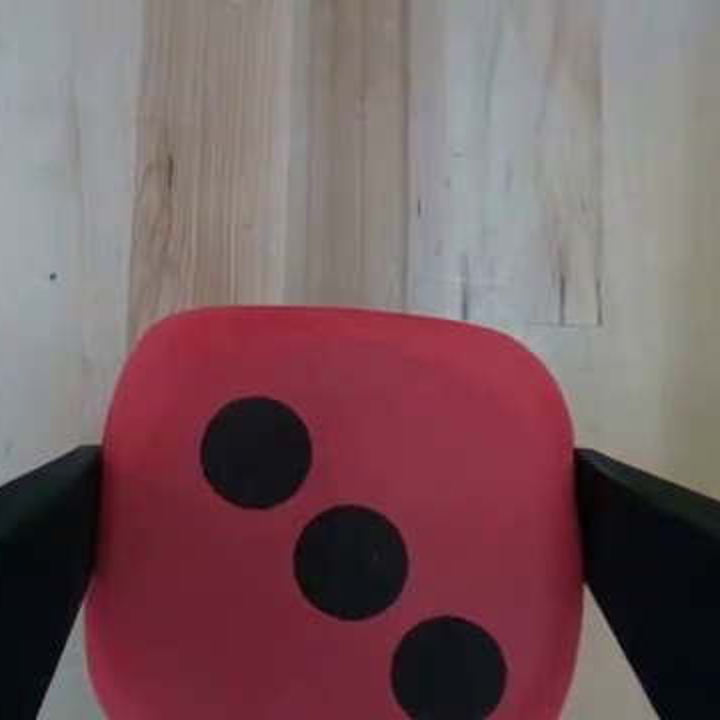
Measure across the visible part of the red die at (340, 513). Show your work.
Actual span: about 7.3 cm
Opposite edges: (103, 513), (575, 513)
Span in the image = 575 - 103 = 472 px
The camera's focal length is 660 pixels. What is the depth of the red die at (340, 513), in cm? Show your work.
Distance = focal length * actual span / span in the image = 660 * 7.3 / 472 = 10.2 cm
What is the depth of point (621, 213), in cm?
16.7
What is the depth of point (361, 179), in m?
0.170
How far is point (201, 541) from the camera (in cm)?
10.0
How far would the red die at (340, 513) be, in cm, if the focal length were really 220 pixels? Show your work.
Distance = focal length * actual span / span in the image = 220 * 7.3 / 472 = 3.4 cm
